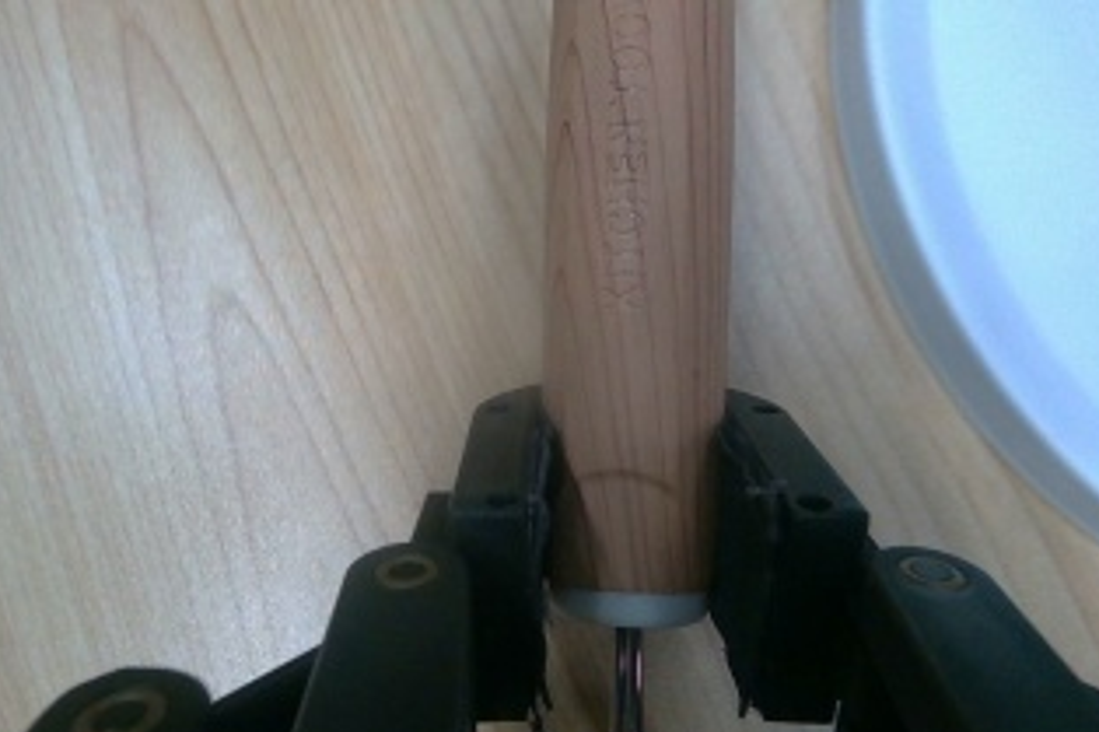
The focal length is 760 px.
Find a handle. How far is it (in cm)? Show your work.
Location: (645, 50)
Edge pixels: (548, 310), (726, 314)
Span in pixels = √((726 − 548)² + (314 − 310)²) = 178 px
Real span ≈ 2.2 cm
Distance from the camera = focal length × real span / span in pixels = 760 × 2.2 / 178 = 9.4 cm
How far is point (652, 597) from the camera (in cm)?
9.1
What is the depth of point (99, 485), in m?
0.119
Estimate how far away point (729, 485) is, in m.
0.089
